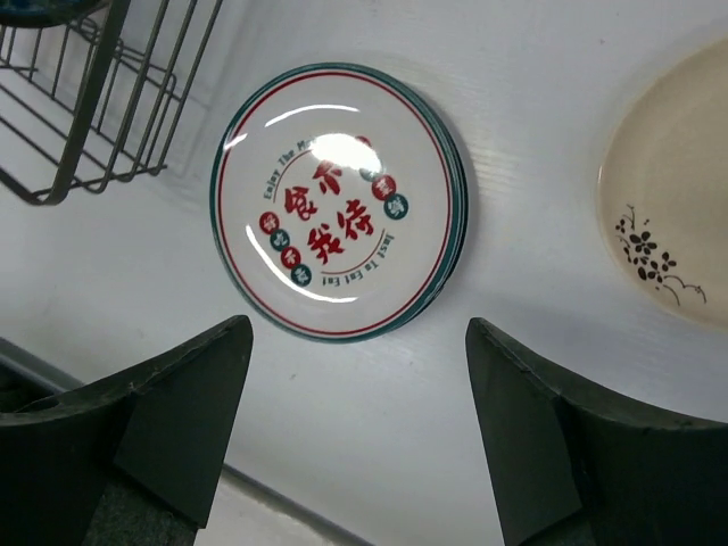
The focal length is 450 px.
<question>Distance of the cream plate at [671, 217] from the lens (inches)? Answer in a sentence.</question>
<answer>The cream plate at [671, 217] appears at a camera distance of 9.4 in.</answer>
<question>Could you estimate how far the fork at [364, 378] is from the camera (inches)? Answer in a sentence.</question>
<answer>The camera can't see the fork from here.</answer>
